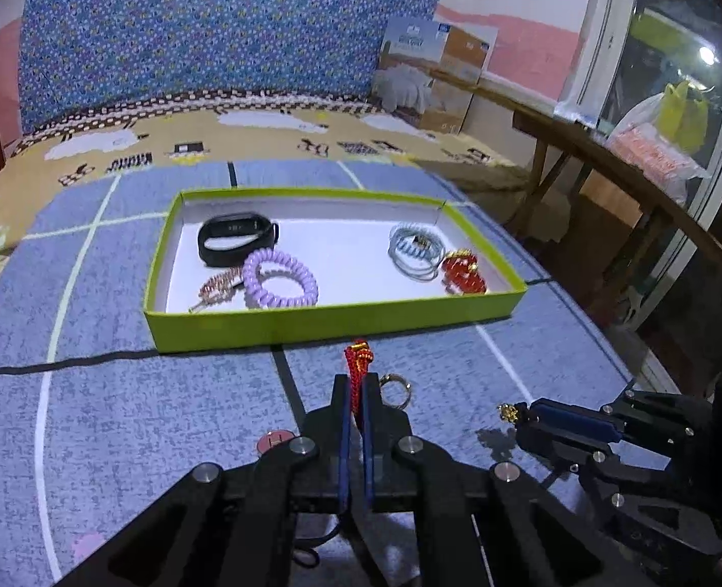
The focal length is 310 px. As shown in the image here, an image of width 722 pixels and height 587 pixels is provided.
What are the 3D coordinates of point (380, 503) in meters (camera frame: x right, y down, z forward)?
(0.005, 0.052, 0.065)

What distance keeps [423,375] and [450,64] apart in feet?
4.398

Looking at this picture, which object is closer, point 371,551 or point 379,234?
point 371,551

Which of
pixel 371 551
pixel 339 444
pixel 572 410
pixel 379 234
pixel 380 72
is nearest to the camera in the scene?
pixel 339 444

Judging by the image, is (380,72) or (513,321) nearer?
(513,321)

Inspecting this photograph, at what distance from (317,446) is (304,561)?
0.076 m

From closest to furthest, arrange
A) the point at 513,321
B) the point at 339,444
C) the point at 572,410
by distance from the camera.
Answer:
the point at 339,444, the point at 572,410, the point at 513,321

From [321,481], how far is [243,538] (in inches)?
1.08

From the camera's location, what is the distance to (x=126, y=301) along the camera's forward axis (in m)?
0.174

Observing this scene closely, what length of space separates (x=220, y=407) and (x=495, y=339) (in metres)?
0.206

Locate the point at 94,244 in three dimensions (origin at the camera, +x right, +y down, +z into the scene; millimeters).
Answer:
(-240, -46, 204)

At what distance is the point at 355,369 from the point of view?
132mm

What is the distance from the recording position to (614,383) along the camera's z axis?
0.230 meters

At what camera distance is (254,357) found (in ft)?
0.569

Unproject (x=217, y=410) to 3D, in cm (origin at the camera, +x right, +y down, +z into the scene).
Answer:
(-7.5, 6.1, 14.2)

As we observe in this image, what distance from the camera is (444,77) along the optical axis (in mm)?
535

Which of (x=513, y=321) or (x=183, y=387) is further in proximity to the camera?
(x=513, y=321)

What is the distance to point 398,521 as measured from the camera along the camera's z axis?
0.395 ft

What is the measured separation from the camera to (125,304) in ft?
0.565

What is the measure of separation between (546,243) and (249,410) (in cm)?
126.7

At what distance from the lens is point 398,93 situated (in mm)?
1216

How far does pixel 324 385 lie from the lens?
17.1 cm

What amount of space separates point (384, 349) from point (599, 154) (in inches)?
18.32
